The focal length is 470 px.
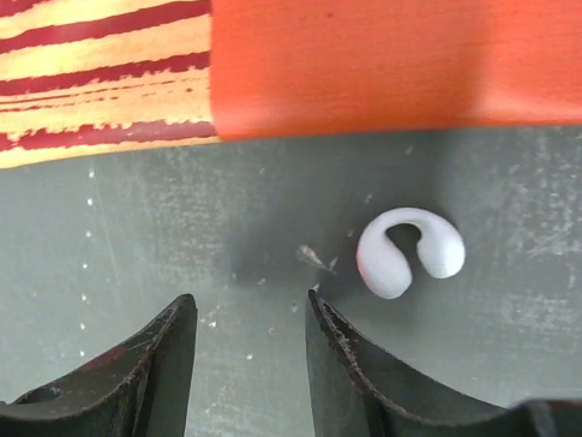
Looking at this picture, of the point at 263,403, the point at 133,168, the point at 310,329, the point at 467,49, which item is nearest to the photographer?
the point at 467,49

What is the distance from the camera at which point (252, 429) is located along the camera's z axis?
18.1 centimetres

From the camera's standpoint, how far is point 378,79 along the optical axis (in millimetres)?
115

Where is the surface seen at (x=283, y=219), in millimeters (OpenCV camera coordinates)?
(-2, 0, 145)

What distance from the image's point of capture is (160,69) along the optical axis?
5.01 inches

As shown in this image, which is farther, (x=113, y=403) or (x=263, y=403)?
(x=263, y=403)

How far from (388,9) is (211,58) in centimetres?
4.5

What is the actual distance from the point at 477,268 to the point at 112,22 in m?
0.123

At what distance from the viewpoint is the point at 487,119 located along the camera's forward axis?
0.365ft

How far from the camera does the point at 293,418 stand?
17.3 centimetres

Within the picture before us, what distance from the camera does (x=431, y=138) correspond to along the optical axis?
0.125 m

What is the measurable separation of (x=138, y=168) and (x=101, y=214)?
0.026 metres

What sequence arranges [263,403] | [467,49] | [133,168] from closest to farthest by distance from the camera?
[467,49]
[133,168]
[263,403]

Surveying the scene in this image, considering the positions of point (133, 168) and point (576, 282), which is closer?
point (576, 282)

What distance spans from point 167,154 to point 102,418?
0.338ft

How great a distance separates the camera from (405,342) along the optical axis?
148 millimetres

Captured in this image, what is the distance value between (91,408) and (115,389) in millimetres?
13

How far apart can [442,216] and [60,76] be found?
0.119 metres

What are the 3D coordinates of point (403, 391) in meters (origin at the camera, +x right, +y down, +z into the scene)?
(0.018, 0.028, 0.077)

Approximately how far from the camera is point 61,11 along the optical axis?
0.442ft

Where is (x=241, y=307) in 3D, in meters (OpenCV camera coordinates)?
(-0.017, 0.031, 0.161)

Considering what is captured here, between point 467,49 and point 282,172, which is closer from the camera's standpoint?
point 467,49

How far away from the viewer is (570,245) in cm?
12.4
